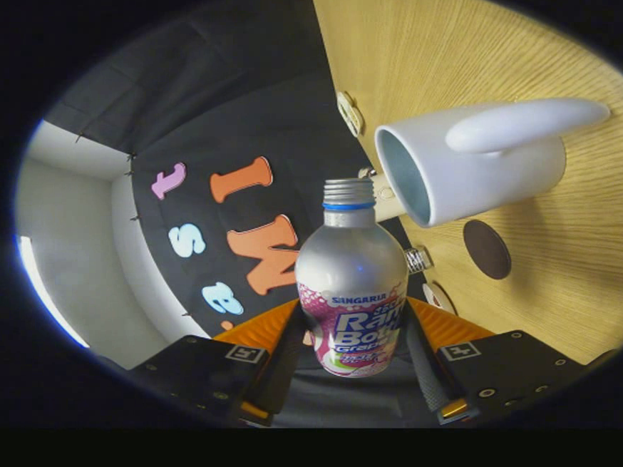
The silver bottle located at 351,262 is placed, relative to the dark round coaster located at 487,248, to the left in this shot.
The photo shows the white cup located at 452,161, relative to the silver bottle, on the right.
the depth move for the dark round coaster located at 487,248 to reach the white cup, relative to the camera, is closer
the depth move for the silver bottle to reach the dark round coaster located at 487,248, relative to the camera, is farther
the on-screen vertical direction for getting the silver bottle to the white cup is up
